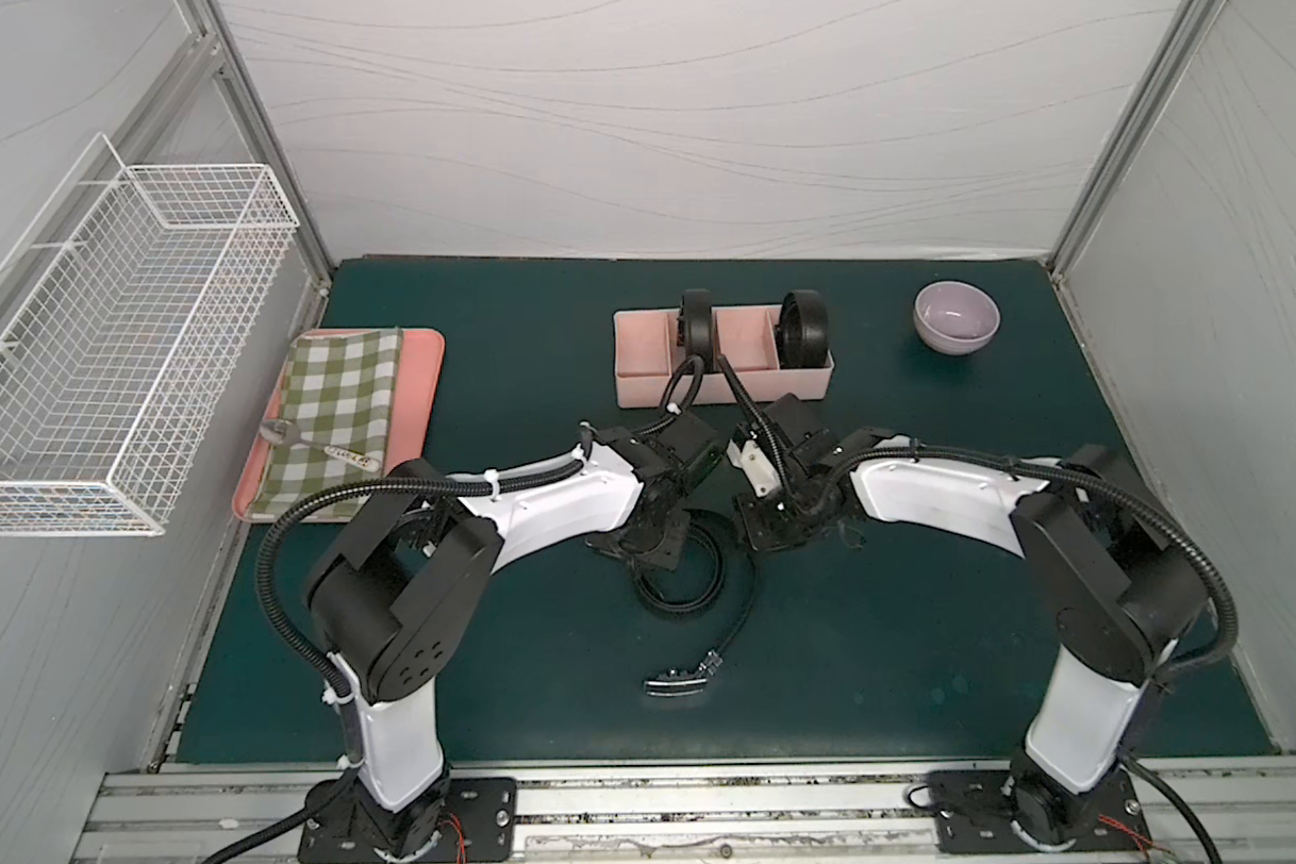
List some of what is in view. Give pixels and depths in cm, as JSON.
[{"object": "black leather belt", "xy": [694, 329], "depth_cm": 98.5}, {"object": "purple small bowl", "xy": [950, 317], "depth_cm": 113.8}, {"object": "white cartoon handle spoon", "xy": [279, 431], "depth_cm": 100.1}, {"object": "aluminium base rail", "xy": [169, 819], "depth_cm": 76.1}]
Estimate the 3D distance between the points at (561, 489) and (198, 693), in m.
0.560
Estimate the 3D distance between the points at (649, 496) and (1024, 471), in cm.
29.6
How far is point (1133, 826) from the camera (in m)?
0.753
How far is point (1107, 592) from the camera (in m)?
0.487
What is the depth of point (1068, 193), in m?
1.175
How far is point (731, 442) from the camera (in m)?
0.916
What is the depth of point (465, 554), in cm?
47.6
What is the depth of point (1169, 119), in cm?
102.7
